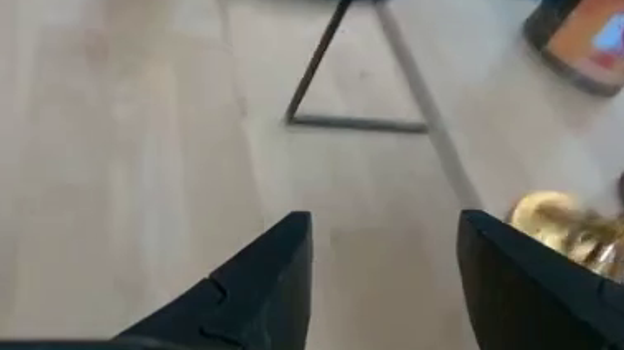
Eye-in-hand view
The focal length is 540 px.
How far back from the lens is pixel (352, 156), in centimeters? 43.1 centimetres
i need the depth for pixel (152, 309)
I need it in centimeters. 30.4 centimetres
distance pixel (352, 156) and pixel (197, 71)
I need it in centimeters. 14.1 centimetres
